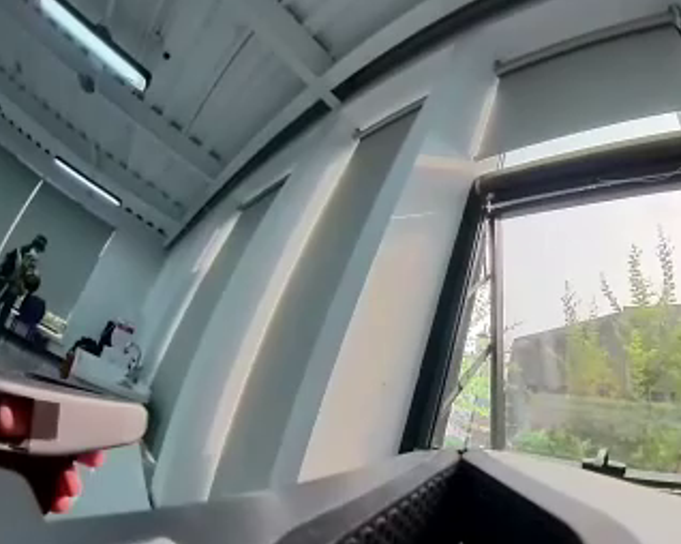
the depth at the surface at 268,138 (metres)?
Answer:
Roughly 2.453 metres.
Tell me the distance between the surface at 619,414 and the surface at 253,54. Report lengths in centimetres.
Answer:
About 269.1 centimetres apart.
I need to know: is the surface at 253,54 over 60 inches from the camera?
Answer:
yes
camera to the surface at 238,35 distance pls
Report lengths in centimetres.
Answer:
Close to 197.4 centimetres.
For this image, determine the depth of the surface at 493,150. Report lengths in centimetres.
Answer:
The depth is 90.1 centimetres.
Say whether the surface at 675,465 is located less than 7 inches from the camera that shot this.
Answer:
no
